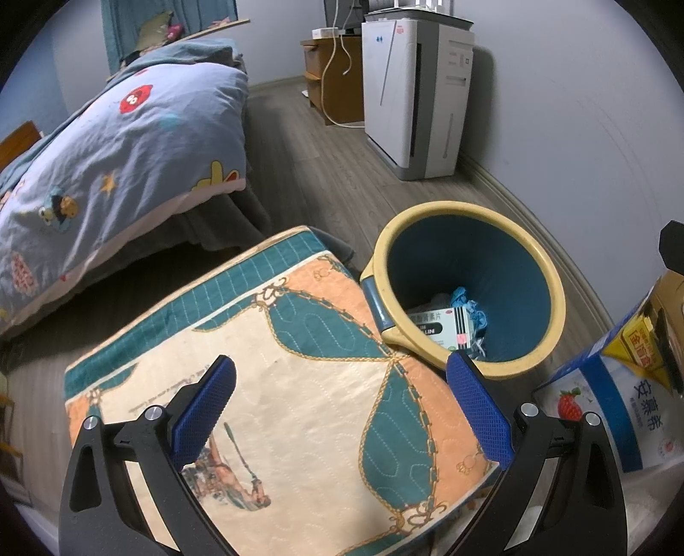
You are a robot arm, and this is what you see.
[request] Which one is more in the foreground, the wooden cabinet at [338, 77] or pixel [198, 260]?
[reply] Pixel [198, 260]
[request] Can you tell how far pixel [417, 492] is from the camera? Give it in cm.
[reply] Approx. 17.4 cm
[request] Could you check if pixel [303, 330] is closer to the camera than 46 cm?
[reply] Yes
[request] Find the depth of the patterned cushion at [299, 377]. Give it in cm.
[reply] Approx. 25.3 cm
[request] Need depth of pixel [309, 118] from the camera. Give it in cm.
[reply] Approx. 130.8 cm
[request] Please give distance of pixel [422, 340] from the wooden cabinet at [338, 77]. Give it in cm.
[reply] Approx. 127.4 cm
